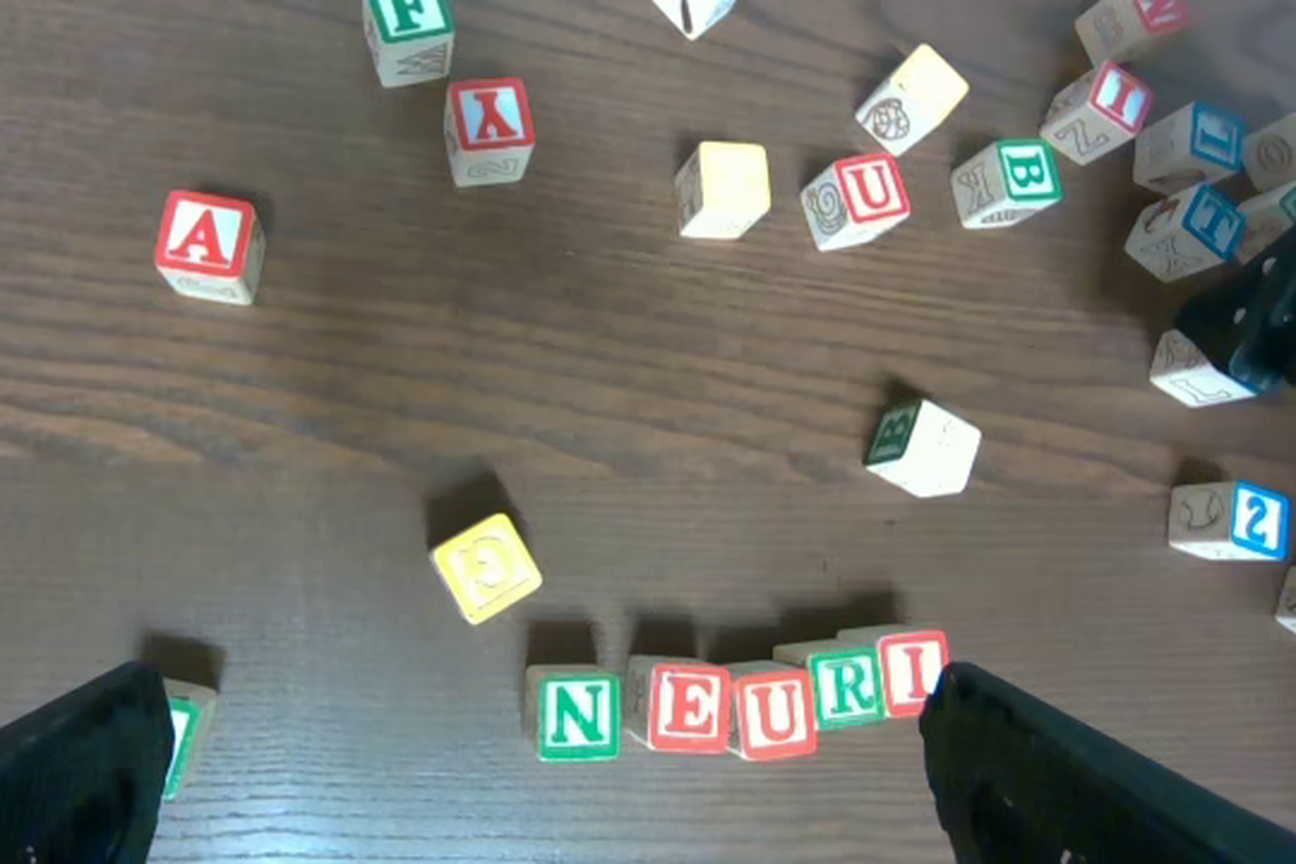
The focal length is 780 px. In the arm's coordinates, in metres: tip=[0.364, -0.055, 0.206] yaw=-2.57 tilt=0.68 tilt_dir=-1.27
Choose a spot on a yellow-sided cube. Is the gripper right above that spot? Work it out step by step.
Yellow-sided cube: pixel (483, 562)
Where the gripper would land: (419, 625)
Gap right in the image ≈ 0.019 m
Gap up in the image ≈ 0.024 m
Image right, in the arm's axes = (cos(yaw), sin(yaw)) = (cos(-2.57), sin(-2.57)) = (-0.841, -0.541)
Image up, in the arm's axes = (-sin(yaw), cos(yaw)) = (0.541, -0.841)
Move = gap right × image right + gap up × image up = 0.019 × (-0.841, -0.541) + 0.024 × (0.541, -0.841) = (-0.003, -0.030) m
Goal = tip + move = (0.364, -0.055) + (-0.003, -0.030) = (0.361, -0.085) m
Distance to move = √((-0.003)² + (-0.030)²) = 0.030 m
Lined up (within 0.02 m)? 0.030 ≥ 0.02, so no
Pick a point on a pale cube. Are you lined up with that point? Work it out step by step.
Pale cube: pixel (927, 442)
Where the gripper would land: (419, 625)
Gap right in the image ≈ 0.202 m
Gap up in the image ≈ 0.075 m
Image right, in the arm's axes = (cos(yaw), sin(yaw)) = (cos(-2.57), sin(-2.57)) = (-0.841, -0.541)
Image up, in the arm's axes = (-sin(yaw), cos(yaw)) = (0.541, -0.841)
Move = gap right × image right + gap up × image up = 0.202 × (-0.841, -0.541) + 0.075 × (0.541, -0.841) = (-0.129, -0.172) m
Goal = tip + move = (0.364, -0.055) + (-0.129, -0.172) = (0.235, -0.227) m
Distance to move = √((-0.129)² + (-0.172)²) = 0.215 m
Lined up (within 0.02 m)? 0.215 ≥ 0.02, so no
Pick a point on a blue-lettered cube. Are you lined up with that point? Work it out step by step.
Blue-lettered cube: pixel (1232, 517)
Where the gripper would land: (419, 625)
Gap right in the image ≈ 0.353 m
Gap up in the image ≈ 0.048 m
Image right, in the arm's axes = (cos(yaw), sin(yaw)) = (cos(-2.57), sin(-2.57)) = (-0.841, -0.541)
Image up, in the arm's axes = (-sin(yaw), cos(yaw)) = (0.541, -0.841)
Move = gap right × image right + gap up × image up = 0.353 × (-0.841, -0.541) + 0.048 × (0.541, -0.841) = (-0.271, -0.231) m
Goal = tip + move = (0.364, -0.055) + (-0.271, -0.231) = (0.093, -0.286) m
Distance to move = √((-0.271)² + (-0.231)²) = 0.356 m
Lined up (within 0.02 m)? 0.356 ≥ 0.02, so no
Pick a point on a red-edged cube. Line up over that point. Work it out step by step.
Red-edged cube: pixel (212, 243)
Where the gripper would land: (419, 625)
Gap right in the image ≈ -0.082 m
Gap up in the image ≈ 0.133 m
Image right, in the arm's axes = (cos(yaw), sin(yaw)) = (cos(-2.57), sin(-2.57)) = (-0.841, -0.541)
Image up, in the arm's axes = (-sin(yaw), cos(yaw)) = (0.541, -0.841)
Move = gap right × image right + gap up × image up = -0.082 × (-0.841, -0.541) + 0.133 × (0.541, -0.841) = (0.141, -0.067) m
Goal = tip + move = (0.364, -0.055) + (0.141, -0.067) = (0.505, -0.122) m
Distance to move = √(0.141² + (-0.067)²) = 0.156 m
Lined up to begin with (within 0.02 m)? 0.156 ≥ 0.02, so no
